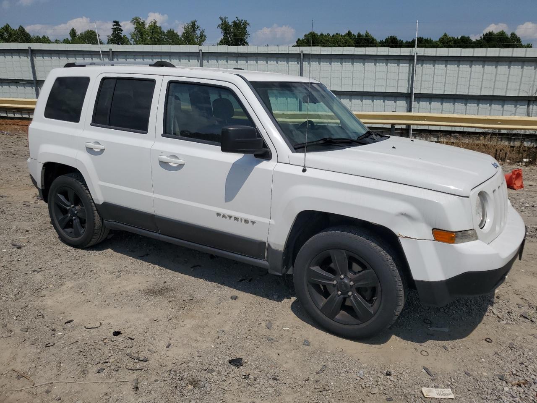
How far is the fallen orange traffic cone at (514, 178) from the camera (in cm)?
605.9
